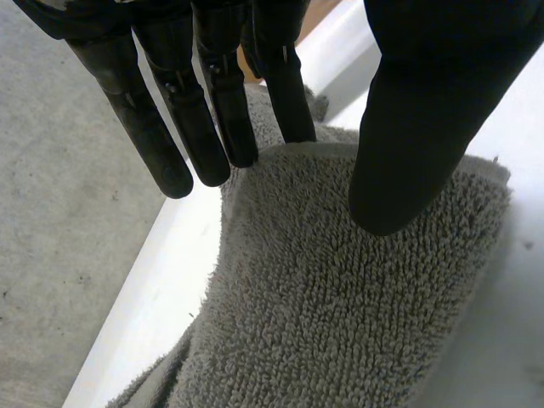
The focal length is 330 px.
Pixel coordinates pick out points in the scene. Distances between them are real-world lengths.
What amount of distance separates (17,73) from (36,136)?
0.543 feet

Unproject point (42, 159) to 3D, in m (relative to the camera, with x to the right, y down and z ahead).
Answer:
(-0.486, -0.100, 0.700)

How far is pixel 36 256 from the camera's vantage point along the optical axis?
614 mm

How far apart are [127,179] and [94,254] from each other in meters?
0.21

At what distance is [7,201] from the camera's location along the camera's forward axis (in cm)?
62.1

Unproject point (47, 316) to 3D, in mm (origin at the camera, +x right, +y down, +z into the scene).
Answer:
(-399, 194, 585)

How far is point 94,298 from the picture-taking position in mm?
649

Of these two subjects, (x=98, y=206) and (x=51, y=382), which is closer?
(x=51, y=382)

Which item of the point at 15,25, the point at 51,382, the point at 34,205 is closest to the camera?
the point at 51,382

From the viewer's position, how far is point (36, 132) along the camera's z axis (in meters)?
0.72

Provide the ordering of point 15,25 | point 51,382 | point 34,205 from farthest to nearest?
point 15,25
point 34,205
point 51,382

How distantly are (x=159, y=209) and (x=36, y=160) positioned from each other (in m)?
0.28

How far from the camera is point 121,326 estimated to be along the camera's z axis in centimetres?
54.2

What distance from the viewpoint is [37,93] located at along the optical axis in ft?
2.48

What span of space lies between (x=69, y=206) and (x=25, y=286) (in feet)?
0.59

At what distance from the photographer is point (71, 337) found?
1.953ft

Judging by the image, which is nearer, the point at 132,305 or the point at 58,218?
the point at 132,305

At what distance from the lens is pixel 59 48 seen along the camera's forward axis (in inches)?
33.48

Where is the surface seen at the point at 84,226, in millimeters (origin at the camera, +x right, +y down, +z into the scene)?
(-396, 42, 699)

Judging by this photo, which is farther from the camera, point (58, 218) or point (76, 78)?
point (76, 78)

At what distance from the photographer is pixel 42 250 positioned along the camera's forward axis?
62.4cm

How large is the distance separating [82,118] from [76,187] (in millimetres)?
197

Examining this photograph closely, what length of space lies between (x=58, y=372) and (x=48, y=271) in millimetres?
179
